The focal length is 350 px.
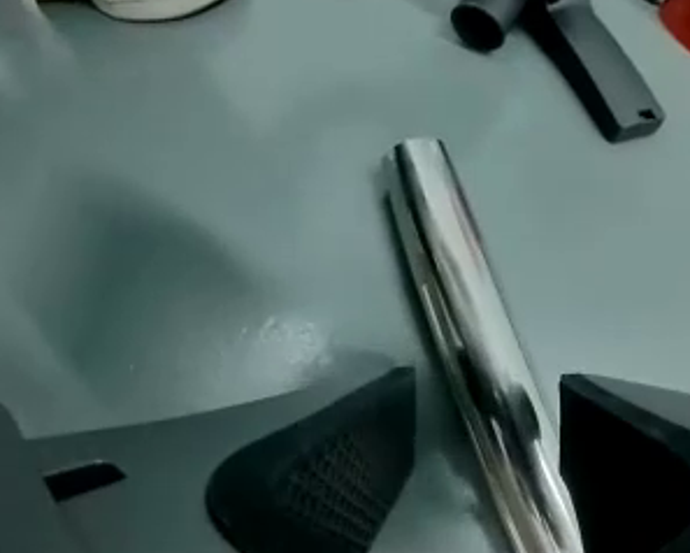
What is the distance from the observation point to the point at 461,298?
13.2 cm

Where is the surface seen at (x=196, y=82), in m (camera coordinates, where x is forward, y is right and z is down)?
(0.207, -0.100, -0.113)

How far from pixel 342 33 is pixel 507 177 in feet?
0.495

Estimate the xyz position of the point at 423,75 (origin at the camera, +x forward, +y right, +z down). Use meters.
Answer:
(0.190, 0.041, -0.122)

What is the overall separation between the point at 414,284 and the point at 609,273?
100 millimetres

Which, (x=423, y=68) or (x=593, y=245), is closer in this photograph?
(x=593, y=245)

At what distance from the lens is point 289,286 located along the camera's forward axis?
16.3cm

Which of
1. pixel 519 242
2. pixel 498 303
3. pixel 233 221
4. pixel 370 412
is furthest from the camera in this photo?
pixel 233 221

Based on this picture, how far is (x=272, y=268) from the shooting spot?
6.55 inches

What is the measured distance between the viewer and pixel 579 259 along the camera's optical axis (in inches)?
5.77

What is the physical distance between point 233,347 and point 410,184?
10.2cm

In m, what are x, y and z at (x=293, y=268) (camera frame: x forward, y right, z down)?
(0.165, -0.023, -0.003)

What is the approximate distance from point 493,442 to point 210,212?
0.521 feet

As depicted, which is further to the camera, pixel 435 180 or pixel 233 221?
pixel 233 221

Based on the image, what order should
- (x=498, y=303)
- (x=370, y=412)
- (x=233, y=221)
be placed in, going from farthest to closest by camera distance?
(x=233, y=221) > (x=498, y=303) > (x=370, y=412)

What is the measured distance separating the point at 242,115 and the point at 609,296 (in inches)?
8.68

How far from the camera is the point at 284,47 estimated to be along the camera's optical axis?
0.684ft

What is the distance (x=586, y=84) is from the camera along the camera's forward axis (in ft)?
0.527

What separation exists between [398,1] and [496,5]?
0.086 metres

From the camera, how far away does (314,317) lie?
158 mm

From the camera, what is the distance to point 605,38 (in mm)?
156

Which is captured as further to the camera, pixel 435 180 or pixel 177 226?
pixel 177 226

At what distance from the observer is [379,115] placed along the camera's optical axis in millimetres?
184
